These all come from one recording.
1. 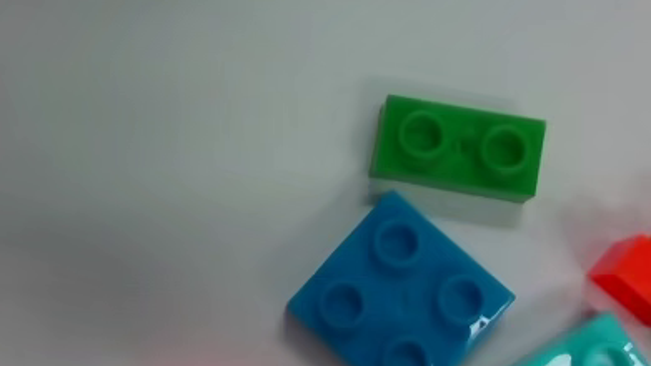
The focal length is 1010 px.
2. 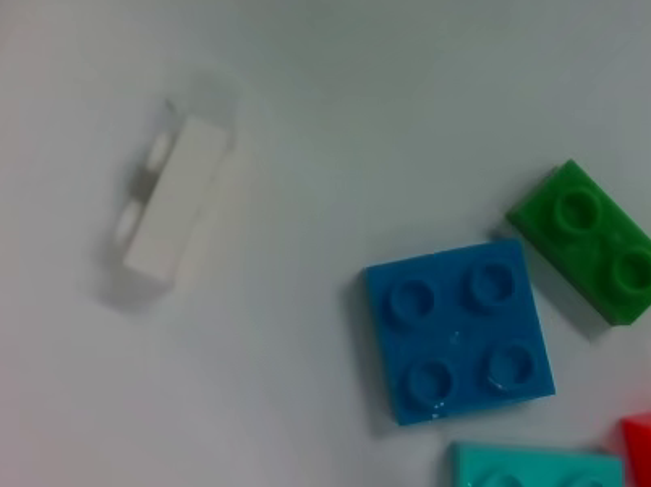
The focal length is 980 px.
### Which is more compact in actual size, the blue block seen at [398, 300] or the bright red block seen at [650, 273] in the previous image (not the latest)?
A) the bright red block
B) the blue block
A

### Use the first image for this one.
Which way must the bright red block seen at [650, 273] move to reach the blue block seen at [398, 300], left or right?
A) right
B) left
B

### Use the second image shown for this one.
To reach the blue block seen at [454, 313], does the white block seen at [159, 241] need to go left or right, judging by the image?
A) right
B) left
A

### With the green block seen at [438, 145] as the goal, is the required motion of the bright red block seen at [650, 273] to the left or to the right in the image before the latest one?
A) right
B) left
B

